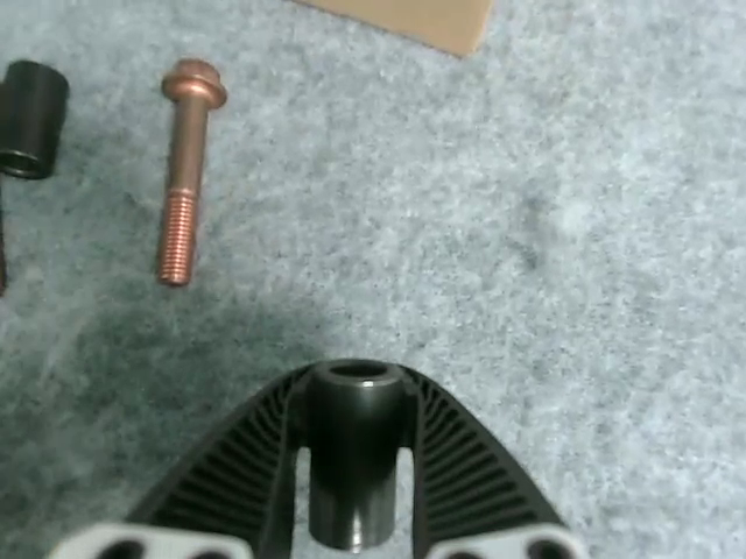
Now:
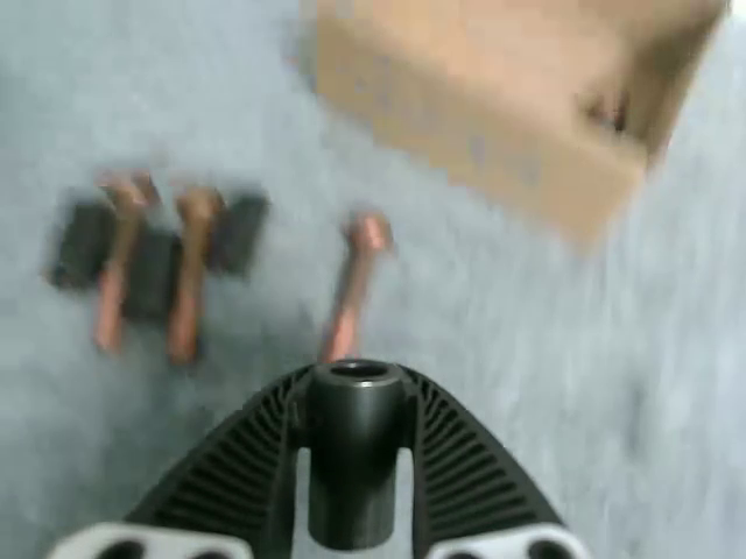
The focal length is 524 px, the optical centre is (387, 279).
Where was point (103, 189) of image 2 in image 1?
out of view
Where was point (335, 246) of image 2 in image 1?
[157, 109]
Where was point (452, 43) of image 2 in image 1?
out of view
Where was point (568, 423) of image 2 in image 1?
[458, 261]
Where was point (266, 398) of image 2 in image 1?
on the gripper
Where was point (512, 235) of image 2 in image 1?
[375, 58]
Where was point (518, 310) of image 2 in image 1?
[390, 146]
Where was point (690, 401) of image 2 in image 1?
[591, 210]
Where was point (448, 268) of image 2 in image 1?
[302, 111]
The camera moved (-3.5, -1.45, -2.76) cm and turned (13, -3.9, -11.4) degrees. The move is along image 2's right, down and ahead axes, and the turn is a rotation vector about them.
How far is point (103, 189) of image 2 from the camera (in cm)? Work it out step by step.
In image 1: out of view, so can't triangulate
Depth by eye: about 22.3 cm
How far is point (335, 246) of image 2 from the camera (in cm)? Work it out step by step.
In image 1: (157, 109)
Lens distortion: small
Without the rotation = (157, 109) rotated by (-13, 3.9, 11.4) degrees = (233, 200)
Disparity in x = 233 - 335 = -102 px
Pixels from centre = 233 - 387 = -154 px
Depth = (focal length * move right - pixels from centre * move ahead) / disparity = (524 * (-3.5) - (-154) * (-2.76)) / (-102) = (-1834 - 425.04) / (-102) = -2259.04 / (-102) = 22.1 cm
